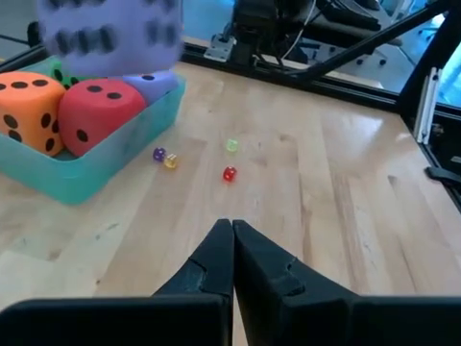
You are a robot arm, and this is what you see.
Is the red die at (102, 102) positioned less than 18 inches from the arm's fingertips? (yes/no)
Yes

I'm aiming for the shallow teal plastic tray at (68, 178): left or right from here? Reply in plain English.
Confirmed: left.

Where is the purple die at (110, 37) left-right relative to the gripper fingers, and how far? Reply in plain English.
Maybe 3.3 inches to the left.

What's the approach distance from the fingertips to the shallow teal plastic tray at (68, 178)? Reply in plain English.
Close to 7.3 inches.

Vertical misalignment, gripper frame, to the purple die at (110, 37): how much and which way? Reply in plain English.
Approximately 3.0 inches up.

